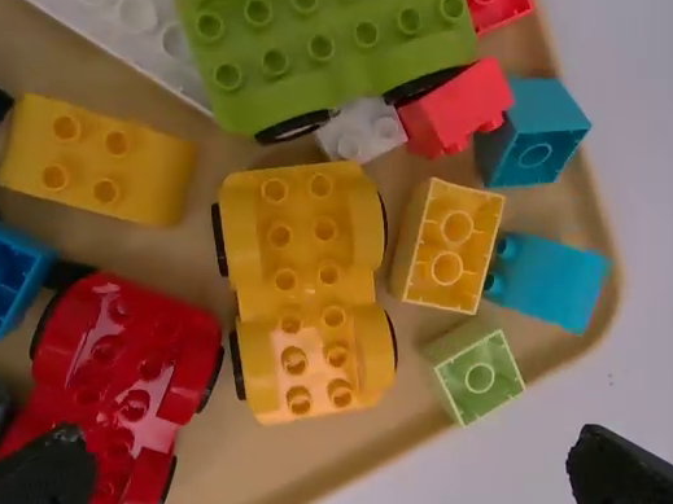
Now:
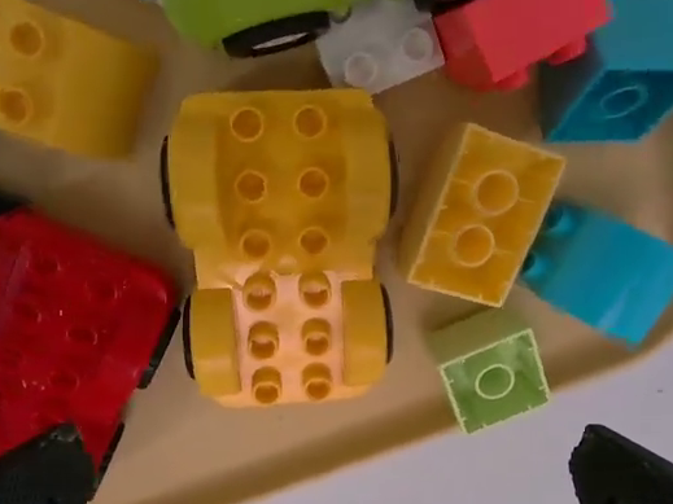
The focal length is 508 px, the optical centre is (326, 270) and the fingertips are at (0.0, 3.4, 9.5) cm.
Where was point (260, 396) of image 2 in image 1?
[295, 410]
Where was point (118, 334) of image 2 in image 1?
[178, 367]
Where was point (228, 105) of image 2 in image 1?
[259, 178]
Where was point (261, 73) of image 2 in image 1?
[275, 155]
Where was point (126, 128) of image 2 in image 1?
[179, 203]
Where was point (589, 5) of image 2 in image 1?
[500, 94]
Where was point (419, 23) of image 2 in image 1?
[387, 114]
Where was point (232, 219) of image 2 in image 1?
[267, 262]
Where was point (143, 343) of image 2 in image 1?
[199, 373]
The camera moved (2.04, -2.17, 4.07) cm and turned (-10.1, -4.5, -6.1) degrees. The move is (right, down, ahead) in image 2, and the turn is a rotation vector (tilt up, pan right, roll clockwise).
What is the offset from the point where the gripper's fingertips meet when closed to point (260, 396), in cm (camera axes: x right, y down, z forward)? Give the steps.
Match in image 1: (295, 410)
Lens distortion: small
With the camera's turn undone = (295, 410) rotated by (10.1, 4.5, 6.1) degrees = (326, 315)
Shift in y = 315 - 396 = -81 px
Pixels from centre = 315 - 270 = 45 px
Depth = (focal length × move down - pixels from centre × move ahead) / shift = (508 × (-2.17) - 45 × 4.07) / (-81) = (-1102.36 - 183.15) / (-81) = -1285.51 / (-81) = 15.9 cm
Right of the camera = (x - centre x) × depth / focal length = (260 - 326) × 15.9 / 508 = -2.1 cm
Down from the camera = (y - centre y) × depth / focal length = (396 - 270) × 15.9 / 508 = 3.9 cm
Offset = (right, down, depth) - fingertips = (-2.1, 3.9, 15.9) - (0.0, 3.4, 9.5) = (-2.1, 0.5, 6.4) cm
Between the fingers? no
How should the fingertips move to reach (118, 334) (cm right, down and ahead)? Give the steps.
Match in image 1: (178, 367)
Lens distortion: small
With the camera's turn undone = (178, 367) rotated by (10.1, 4.5, 6.1) degrees = (218, 262)
Shift in x = 218 - 118 = 100 px
Pixels from centre = 218 - 326 = -108 px
Depth = (focal length × move right - pixels from centre × move ahead) / shift = (508 × 2.04 - (-108) × 4.07) / 100 = (1036.32 - (-439.56)) / 100 = 1475.88 / 100 = 14.8 cm
Right of the camera = (x - centre x) × depth / focal length = (118 - 326) × 14.8 / 508 = -6.1 cm
Down from the camera = (y - centre y) × depth / focal length = (334 - 270) × 14.8 / 508 = 1.9 cm
Offset = (right, down, depth) - fingertips = (-6.1, 1.9, 14.8) - (0.0, 3.4, 9.5) = (-6.1, -1.5, 5.3) cm
Between the fingers? no
